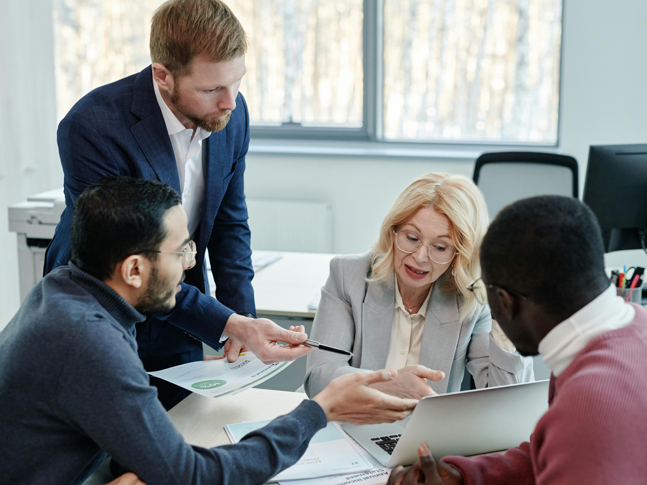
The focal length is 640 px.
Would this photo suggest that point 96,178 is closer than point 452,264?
Yes

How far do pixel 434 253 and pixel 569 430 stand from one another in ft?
3.15

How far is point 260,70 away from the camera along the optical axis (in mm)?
4672

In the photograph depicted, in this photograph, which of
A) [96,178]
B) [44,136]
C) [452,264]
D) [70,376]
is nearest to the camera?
[70,376]

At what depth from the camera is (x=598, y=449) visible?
0.81m

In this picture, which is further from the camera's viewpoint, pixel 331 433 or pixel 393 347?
pixel 393 347

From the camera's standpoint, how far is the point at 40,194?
3.18 m

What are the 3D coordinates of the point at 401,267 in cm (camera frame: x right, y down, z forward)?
(22, 7, 182)

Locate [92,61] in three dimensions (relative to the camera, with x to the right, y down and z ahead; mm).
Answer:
(-1767, -1392, 4917)

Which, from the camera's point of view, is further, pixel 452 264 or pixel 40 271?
pixel 40 271

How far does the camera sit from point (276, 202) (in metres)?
4.36

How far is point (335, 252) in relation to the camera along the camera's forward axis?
4.50m

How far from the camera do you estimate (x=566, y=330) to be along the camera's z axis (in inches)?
36.4

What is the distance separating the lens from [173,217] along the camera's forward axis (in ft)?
3.86

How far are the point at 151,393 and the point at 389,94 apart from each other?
373cm

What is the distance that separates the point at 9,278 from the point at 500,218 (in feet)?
12.3

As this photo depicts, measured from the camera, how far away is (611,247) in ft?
7.70

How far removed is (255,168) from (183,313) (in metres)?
2.92

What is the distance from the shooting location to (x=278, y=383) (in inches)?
101

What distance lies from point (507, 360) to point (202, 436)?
77 cm

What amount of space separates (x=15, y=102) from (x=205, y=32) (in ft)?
9.71

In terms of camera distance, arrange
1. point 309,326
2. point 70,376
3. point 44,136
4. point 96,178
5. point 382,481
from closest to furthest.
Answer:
point 70,376 → point 382,481 → point 96,178 → point 309,326 → point 44,136

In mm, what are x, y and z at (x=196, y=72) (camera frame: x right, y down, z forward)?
(-293, -391, 1473)
